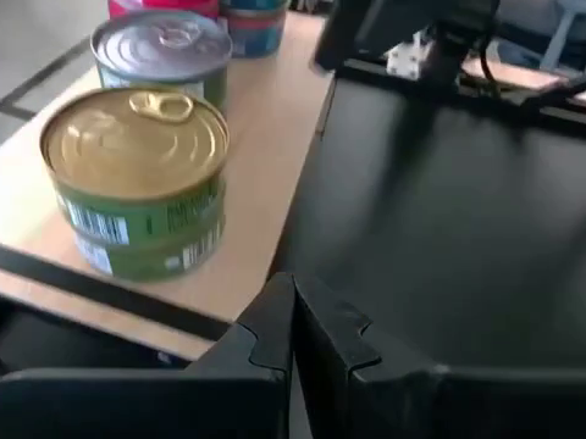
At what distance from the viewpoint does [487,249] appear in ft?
1.500

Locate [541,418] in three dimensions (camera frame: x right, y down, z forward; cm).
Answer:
(2.2, 1.8, 3.7)

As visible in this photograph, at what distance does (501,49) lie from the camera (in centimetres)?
175.1

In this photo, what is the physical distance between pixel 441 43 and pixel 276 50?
14.10 inches

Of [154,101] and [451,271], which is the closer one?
[154,101]

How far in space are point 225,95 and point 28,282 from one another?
16.6 cm

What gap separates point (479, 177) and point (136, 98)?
471 millimetres

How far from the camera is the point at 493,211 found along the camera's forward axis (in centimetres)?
50.0

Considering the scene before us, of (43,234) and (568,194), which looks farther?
(568,194)

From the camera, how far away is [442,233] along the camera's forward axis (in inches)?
18.21

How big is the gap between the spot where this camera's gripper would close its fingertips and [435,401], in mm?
72

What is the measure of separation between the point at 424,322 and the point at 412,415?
365 mm

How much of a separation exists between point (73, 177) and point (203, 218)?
6.0cm

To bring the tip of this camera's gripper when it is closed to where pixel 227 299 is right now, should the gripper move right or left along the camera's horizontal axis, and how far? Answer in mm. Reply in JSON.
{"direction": "left", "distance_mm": 35}

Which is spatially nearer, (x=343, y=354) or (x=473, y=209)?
(x=343, y=354)

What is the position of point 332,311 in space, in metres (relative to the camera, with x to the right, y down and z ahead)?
(0.008, 0.018, 0.080)

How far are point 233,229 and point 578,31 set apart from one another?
71.70 inches

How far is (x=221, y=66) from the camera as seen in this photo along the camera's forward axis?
0.788 feet

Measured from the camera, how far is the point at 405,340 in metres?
0.368

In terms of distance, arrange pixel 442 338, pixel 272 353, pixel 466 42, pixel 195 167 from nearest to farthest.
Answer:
pixel 272 353 → pixel 195 167 → pixel 442 338 → pixel 466 42

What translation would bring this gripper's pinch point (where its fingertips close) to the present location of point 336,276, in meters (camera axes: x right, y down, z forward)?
(0.042, 0.037, 0.293)

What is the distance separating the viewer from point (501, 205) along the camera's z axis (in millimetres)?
509

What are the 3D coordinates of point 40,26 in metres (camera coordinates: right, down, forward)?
(-1.494, -1.150, 2.213)

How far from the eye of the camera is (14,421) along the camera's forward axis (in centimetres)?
3.2

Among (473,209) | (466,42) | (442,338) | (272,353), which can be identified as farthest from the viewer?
(466,42)

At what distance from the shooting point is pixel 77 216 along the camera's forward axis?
0.554 ft

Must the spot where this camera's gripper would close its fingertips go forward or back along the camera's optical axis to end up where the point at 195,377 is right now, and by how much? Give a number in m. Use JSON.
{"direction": "back", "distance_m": 0.077}
